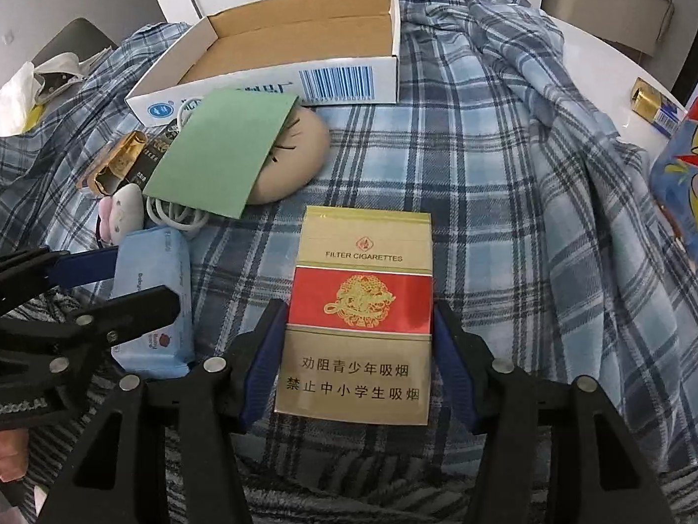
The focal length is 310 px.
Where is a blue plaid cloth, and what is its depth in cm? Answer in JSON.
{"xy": [555, 260], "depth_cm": 12.1}
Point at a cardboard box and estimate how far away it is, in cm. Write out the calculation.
Location: (357, 338)
Edges: (289, 311), (430, 320)
Apparent size = √((430 − 289)² + (320 − 311)²) = 141 px
True size ≈ 5.2 cm
Depth = focal length × true size / apparent size = 310 × 5.2 / 141 = 11.4 cm
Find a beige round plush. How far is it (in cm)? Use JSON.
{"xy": [299, 152], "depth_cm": 16.5}
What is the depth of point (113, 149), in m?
0.179
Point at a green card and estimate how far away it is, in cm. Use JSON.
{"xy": [211, 165], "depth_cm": 15.7}
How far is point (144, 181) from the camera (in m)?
0.171
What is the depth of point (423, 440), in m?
0.102
